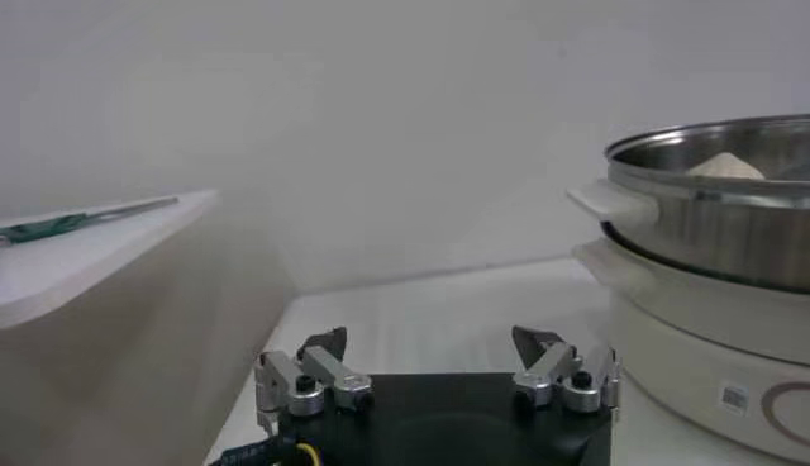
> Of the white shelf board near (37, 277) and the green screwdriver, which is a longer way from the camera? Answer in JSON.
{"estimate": "green screwdriver"}
